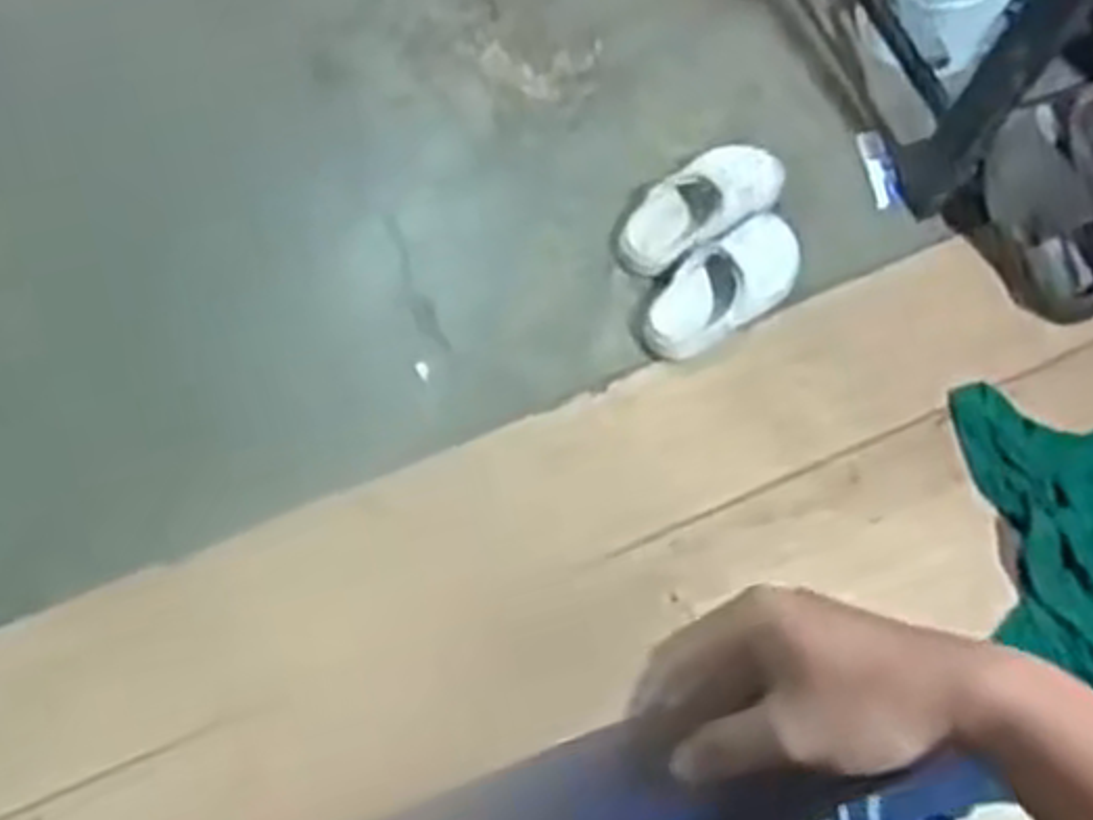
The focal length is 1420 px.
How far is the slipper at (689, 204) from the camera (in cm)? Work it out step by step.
Edges: (616, 258), (780, 162)
True size parallel to the image plane ≈ 24.5 cm
Size in pixels = √((780 − 616)² + (258 − 162)²) = 190 px
Distance = focal length × true size / size in pixels = 1420 × 24.5 / 190 = 183.1 cm
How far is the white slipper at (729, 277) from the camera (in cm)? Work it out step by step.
Edges: (639, 342), (800, 243)
True size parallel to the image plane ≈ 23.3 cm
Size in pixels = √((800 − 639)² + (342 − 243)²) = 189 px
Distance = focal length × true size / size in pixels = 1420 × 23.3 / 189 = 175.1 cm
